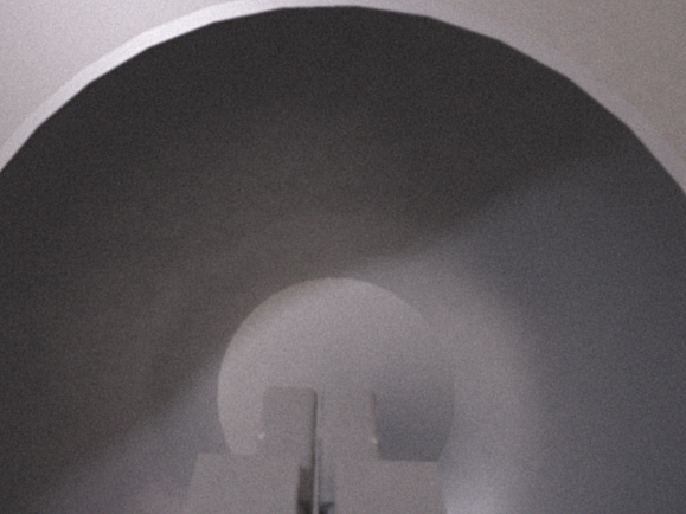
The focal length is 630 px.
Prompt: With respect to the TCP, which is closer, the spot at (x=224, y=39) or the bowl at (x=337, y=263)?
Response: bowl at (x=337, y=263)

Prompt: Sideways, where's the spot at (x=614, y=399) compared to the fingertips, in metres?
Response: right by 0.065

